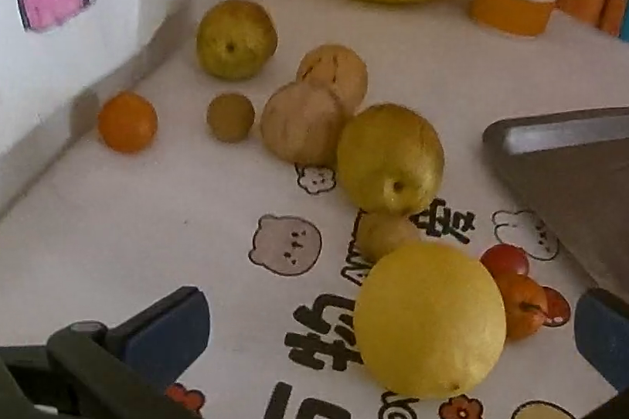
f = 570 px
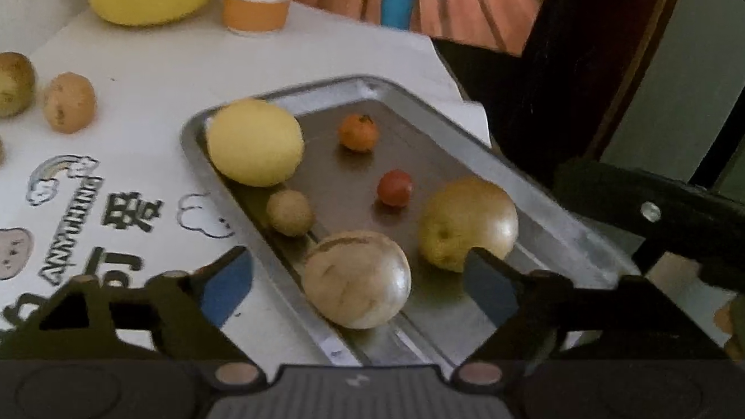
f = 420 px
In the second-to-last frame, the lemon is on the right.
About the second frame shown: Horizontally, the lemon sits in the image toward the left.
